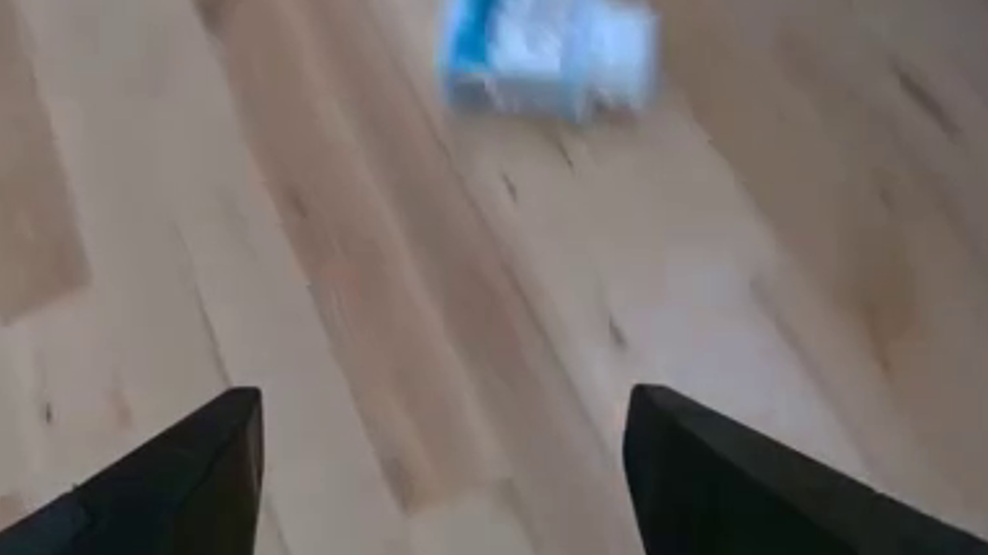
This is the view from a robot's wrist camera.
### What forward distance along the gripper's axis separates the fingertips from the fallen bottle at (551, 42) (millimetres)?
248 millimetres

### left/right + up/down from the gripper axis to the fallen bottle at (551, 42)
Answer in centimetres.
right by 5.8 centimetres / up by 2.8 centimetres

